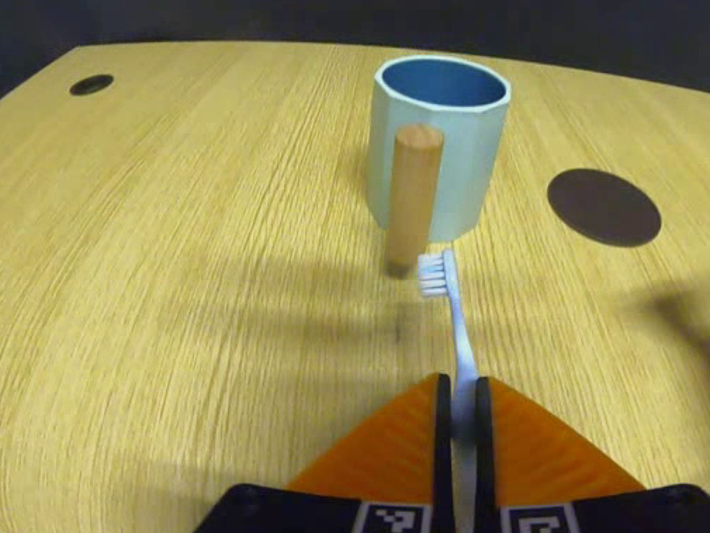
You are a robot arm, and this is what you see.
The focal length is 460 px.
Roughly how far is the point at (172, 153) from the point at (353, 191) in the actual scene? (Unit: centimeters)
15.1 cm

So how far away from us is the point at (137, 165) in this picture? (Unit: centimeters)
31.0 cm

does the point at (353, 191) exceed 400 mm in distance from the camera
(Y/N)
N

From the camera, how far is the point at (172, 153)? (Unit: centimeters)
32.1 cm

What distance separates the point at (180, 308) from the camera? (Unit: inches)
9.1 in

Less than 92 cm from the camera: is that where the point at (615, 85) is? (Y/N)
Y

